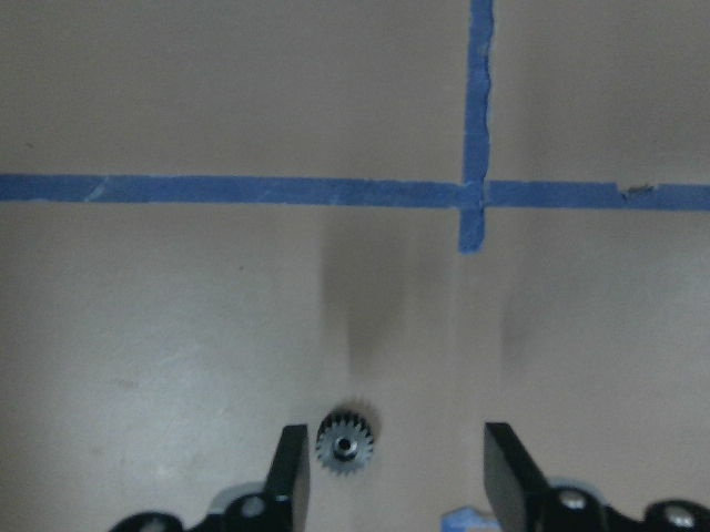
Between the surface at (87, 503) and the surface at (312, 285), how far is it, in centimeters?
About 12.3 cm
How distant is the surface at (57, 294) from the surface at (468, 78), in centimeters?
About 17.3 cm
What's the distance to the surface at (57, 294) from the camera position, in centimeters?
About 19.2 cm
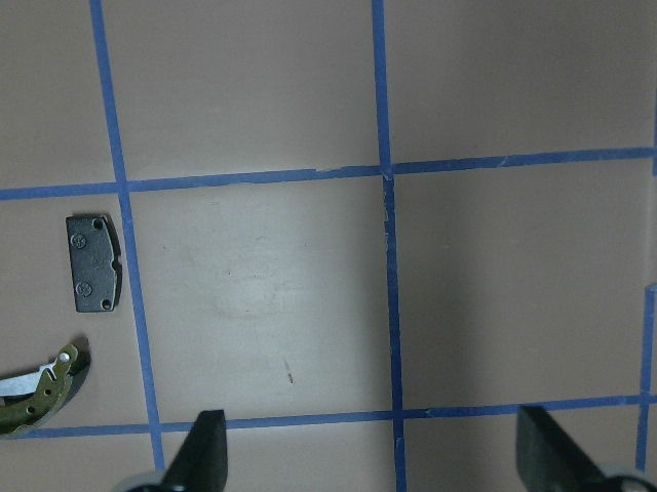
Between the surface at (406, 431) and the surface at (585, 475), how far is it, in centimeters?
About 38.4 cm
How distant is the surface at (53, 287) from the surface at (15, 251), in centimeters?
About 4.7 cm
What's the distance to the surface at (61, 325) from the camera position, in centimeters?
About 45.4 cm
